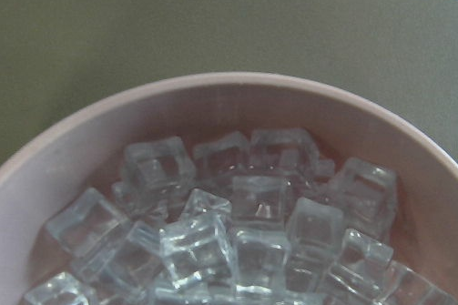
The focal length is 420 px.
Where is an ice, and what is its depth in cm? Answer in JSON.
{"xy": [90, 223], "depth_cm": 17.2}
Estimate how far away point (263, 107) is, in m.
0.150
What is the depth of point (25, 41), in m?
0.209
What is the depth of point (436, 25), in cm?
23.5
